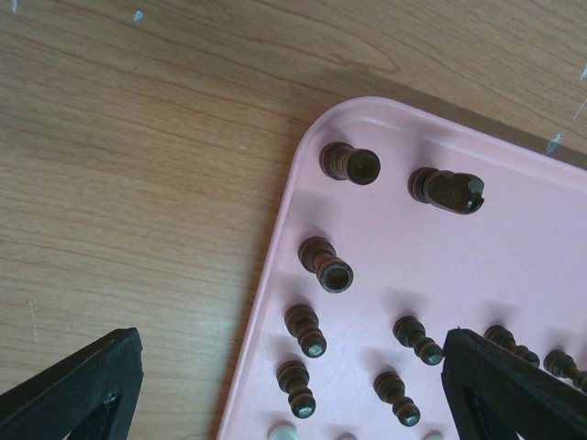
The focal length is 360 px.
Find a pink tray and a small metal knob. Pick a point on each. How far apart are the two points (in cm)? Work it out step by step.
Pink tray: at (506, 263), depth ≈ 19.7 cm
Small metal knob: at (343, 162), depth ≈ 13.5 cm
Gap in the image plane ≈ 11.0 cm
Depth gap = 19.7 - 13.5 = 6.2 cm
Total distance = √(gap in the image plane² + depth gap²) = √(11.0² + 6.2²) = 12.6 cm
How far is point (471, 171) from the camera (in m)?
0.178
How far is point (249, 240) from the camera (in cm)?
16.5
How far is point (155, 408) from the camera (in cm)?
17.5
